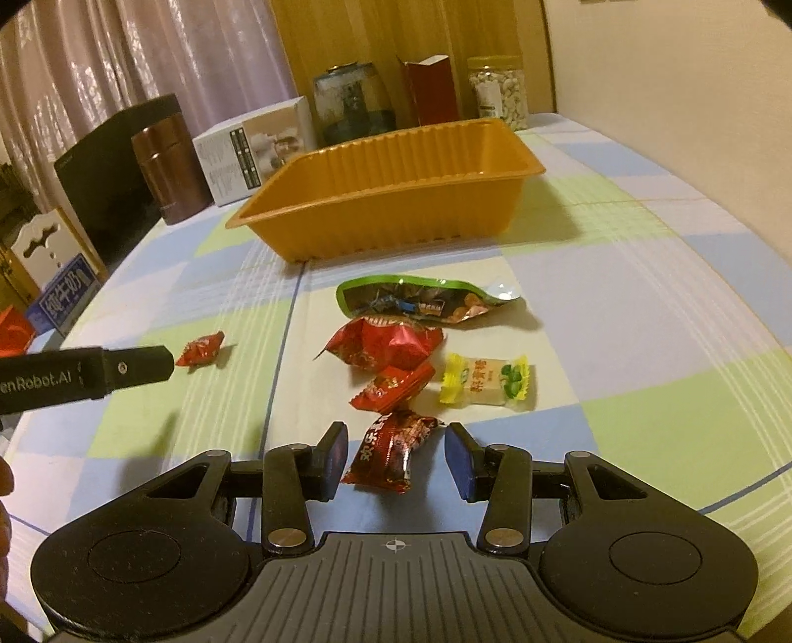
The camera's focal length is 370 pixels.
1. How long is the smaller red candy at (392, 388) from one end to the other, in centimetres? No need to be exact. Return JSON.
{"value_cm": 4}
2. Locate the green-edged pouch and estimate the distance from the camera (centimetres). Return JSON.
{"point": [425, 296], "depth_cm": 22}
3. Give a pixel on a crumpled red packet, and its distance along the optical axis in centimetres. Return JSON.
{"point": [392, 343], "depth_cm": 19}
4. Point to a dark red wrapped candy, then give the depth in centimetres. Return JSON.
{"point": [394, 452], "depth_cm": 15}
